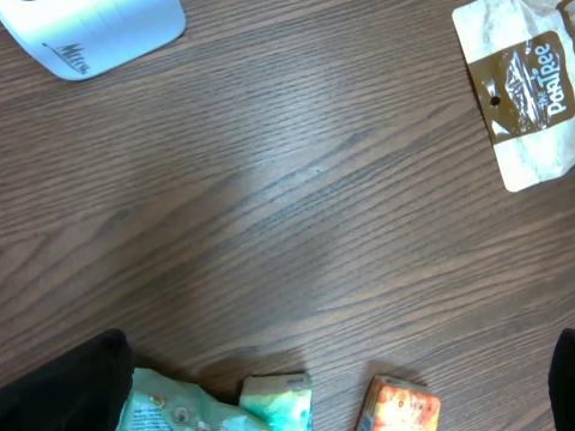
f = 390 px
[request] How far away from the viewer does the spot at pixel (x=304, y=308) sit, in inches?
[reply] 11.9 in.
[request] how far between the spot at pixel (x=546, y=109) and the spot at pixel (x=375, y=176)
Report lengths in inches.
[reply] 6.3 in.
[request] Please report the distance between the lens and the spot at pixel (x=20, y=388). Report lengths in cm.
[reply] 6.8 cm.
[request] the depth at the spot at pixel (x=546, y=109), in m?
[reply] 0.308 m.
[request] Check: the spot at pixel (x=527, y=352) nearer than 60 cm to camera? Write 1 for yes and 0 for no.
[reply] 1
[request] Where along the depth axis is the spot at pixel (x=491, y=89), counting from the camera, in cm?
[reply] 30.4 cm.
